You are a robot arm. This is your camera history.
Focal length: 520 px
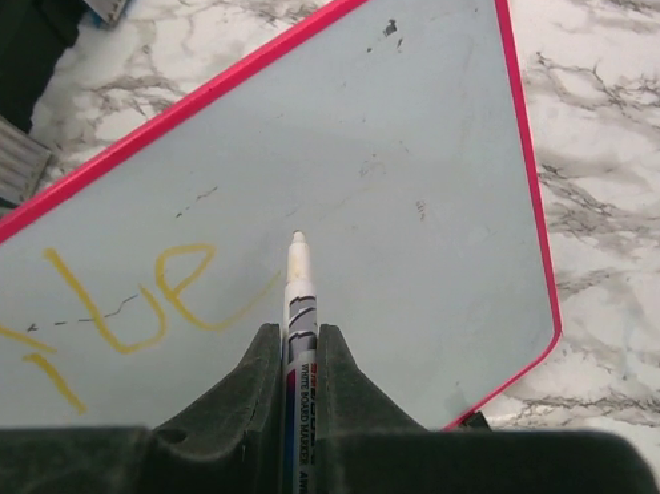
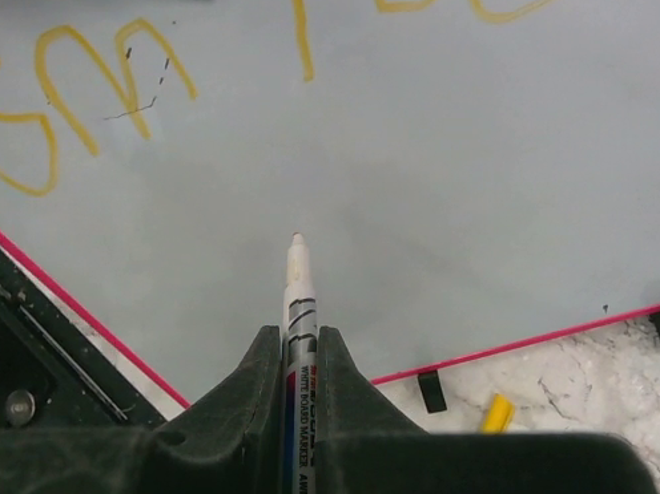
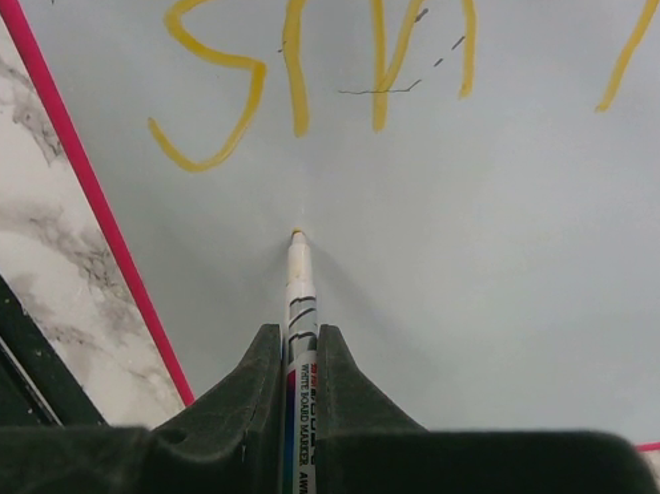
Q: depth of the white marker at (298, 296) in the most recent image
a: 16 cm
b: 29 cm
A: a
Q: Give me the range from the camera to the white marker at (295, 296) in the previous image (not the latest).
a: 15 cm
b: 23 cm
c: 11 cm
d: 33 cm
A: a
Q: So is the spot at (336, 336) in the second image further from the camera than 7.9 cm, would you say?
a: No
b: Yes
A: b
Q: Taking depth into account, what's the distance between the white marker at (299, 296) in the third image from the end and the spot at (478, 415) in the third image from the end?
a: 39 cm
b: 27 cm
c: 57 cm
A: b
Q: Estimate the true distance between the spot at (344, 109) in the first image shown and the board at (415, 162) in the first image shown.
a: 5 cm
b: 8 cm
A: a
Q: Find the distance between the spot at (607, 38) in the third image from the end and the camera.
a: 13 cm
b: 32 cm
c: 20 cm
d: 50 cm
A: d
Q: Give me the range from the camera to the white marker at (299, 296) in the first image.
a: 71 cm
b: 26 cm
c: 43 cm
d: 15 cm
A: d
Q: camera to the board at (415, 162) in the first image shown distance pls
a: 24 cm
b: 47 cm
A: a
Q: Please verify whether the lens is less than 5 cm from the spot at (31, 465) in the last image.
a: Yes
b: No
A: a
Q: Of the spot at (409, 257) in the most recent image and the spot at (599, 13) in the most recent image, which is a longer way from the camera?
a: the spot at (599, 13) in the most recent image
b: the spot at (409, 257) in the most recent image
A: b
